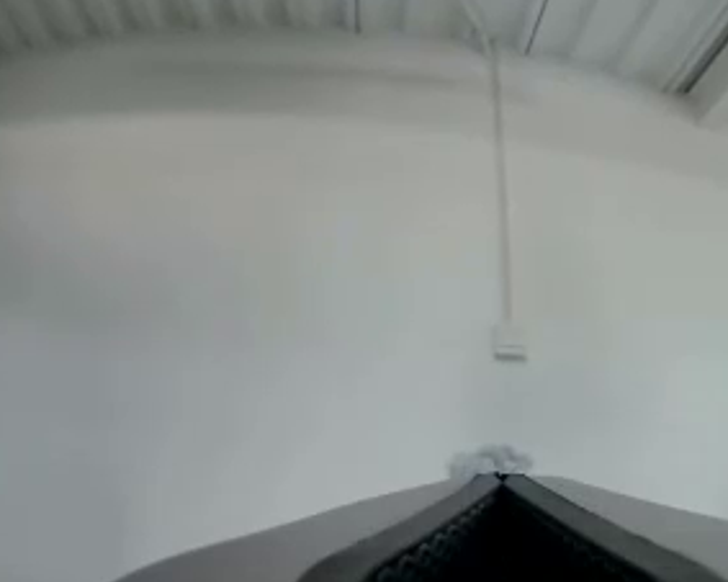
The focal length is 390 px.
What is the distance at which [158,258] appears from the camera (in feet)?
3.751

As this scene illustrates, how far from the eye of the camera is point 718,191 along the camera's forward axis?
108.1 centimetres

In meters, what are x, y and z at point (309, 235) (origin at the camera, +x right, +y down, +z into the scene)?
(-0.153, -0.153, 1.126)

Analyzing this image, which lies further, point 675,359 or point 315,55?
point 315,55

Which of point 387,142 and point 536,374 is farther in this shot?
point 387,142

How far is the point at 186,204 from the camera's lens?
1200 millimetres

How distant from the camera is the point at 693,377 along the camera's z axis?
0.862 metres

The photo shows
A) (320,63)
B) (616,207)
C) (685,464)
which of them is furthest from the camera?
(320,63)

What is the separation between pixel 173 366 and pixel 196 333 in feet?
0.339

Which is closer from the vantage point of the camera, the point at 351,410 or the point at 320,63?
the point at 351,410

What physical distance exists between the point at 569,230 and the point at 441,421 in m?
0.692

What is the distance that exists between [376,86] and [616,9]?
0.969 metres

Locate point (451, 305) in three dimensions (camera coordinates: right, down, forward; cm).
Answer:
(22.7, 3.9, 101.8)

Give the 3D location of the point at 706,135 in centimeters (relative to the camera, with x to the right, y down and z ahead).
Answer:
(144.5, -71.4, 118.9)

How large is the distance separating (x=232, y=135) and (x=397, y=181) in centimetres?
57.9

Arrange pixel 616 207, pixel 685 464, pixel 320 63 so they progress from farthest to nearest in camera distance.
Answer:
1. pixel 320 63
2. pixel 616 207
3. pixel 685 464

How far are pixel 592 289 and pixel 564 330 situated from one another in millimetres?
168

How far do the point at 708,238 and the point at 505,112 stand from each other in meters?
0.895

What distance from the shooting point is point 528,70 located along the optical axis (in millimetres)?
1339

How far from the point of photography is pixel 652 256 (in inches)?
39.90

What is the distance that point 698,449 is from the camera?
78.8 centimetres

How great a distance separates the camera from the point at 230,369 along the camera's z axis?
101.3cm

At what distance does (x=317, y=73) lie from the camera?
4.504ft
